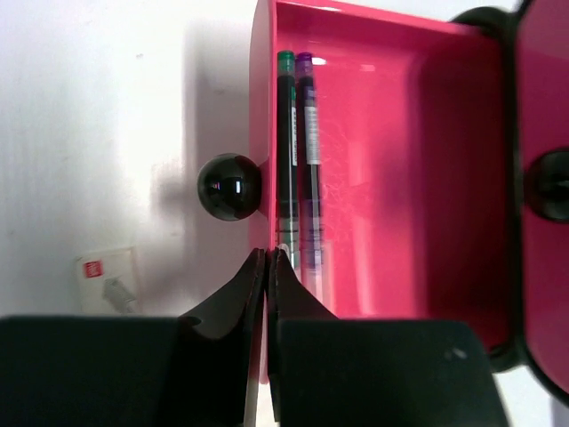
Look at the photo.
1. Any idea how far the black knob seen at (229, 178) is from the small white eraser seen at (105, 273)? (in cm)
9.8 centimetres
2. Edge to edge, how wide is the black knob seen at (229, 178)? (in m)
0.027 metres
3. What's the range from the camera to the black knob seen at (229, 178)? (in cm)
14.7 centimetres
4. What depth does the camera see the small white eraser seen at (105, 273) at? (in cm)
18.9 centimetres
